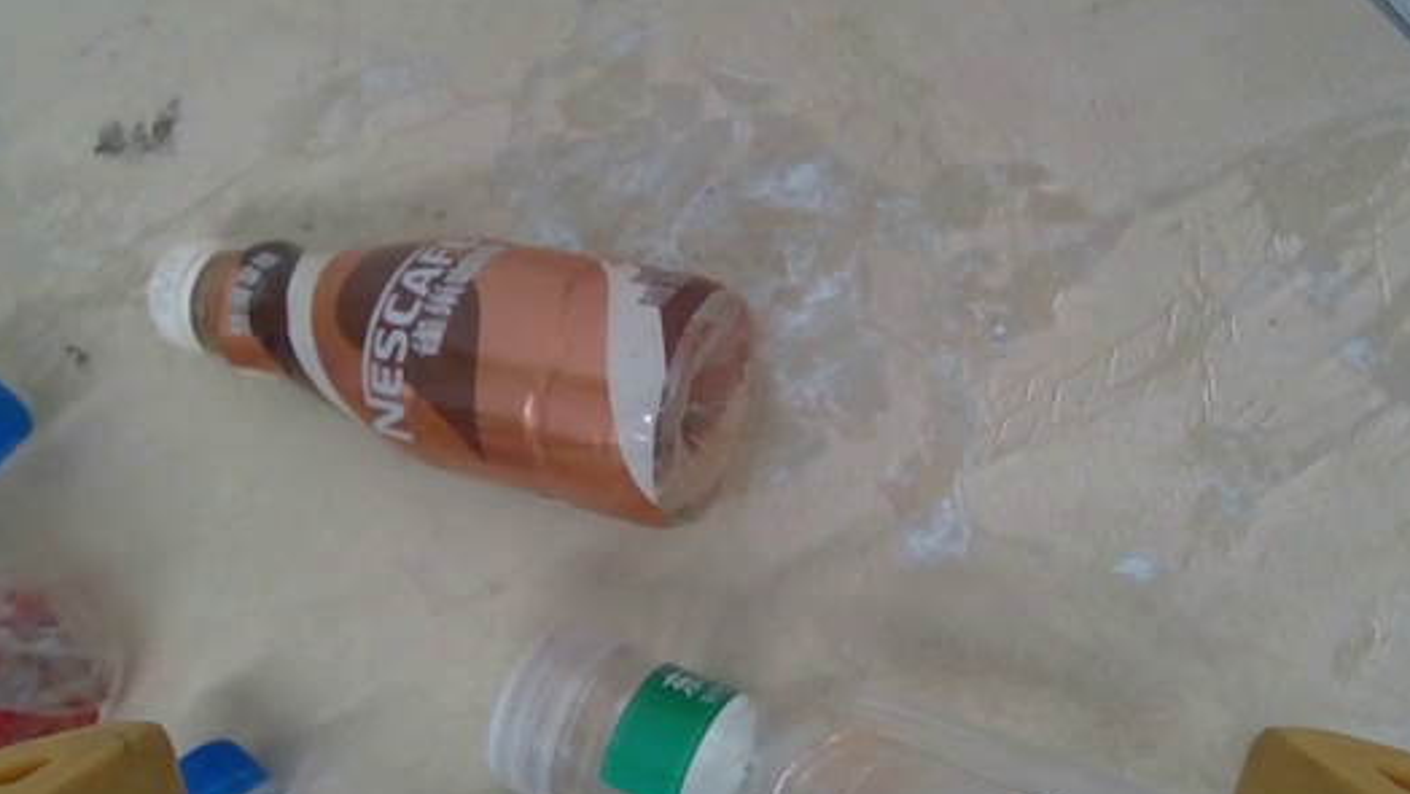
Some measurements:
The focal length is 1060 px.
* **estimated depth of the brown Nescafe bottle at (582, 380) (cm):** 22
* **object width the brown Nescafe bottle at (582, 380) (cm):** 5
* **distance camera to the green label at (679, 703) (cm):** 22
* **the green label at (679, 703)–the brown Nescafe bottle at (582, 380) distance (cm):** 7
